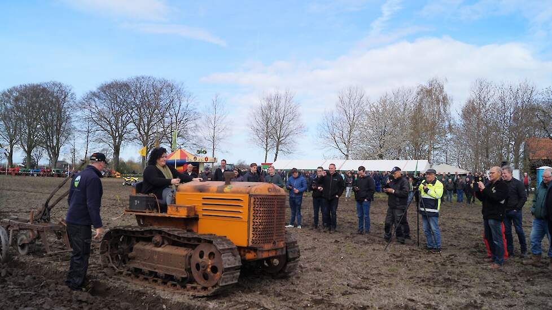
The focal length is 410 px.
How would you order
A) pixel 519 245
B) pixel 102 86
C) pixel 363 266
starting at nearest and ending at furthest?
1. pixel 363 266
2. pixel 519 245
3. pixel 102 86

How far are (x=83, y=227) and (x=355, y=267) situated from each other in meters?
4.66

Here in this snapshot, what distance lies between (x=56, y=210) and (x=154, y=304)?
38.4ft

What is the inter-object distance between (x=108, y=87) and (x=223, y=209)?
136 feet

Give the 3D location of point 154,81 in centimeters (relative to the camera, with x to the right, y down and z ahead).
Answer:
(-1307, -792, 4459)

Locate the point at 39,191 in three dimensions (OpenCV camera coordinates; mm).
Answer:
(-12894, 2013, 22594)

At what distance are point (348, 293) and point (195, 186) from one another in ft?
9.19

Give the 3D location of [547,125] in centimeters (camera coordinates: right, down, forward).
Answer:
(2067, -225, 3156)

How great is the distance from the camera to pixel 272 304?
17.7ft

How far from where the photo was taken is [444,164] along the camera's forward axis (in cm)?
3666

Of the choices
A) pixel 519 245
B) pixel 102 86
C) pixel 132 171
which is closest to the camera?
pixel 519 245

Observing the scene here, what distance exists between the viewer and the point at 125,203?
60.4 feet

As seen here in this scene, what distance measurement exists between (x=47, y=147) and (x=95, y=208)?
49.6m

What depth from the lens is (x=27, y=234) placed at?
7.75m

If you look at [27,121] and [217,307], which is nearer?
[217,307]

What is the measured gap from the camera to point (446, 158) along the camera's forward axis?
44.0 meters

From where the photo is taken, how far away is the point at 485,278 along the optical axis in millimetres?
6969

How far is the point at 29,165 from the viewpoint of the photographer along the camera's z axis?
5019cm

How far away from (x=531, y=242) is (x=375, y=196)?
1939 centimetres

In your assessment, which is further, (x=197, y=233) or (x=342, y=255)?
(x=342, y=255)

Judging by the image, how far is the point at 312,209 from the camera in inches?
696

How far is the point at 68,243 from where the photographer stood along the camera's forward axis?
7438 mm

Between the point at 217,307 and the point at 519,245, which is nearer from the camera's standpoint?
the point at 217,307
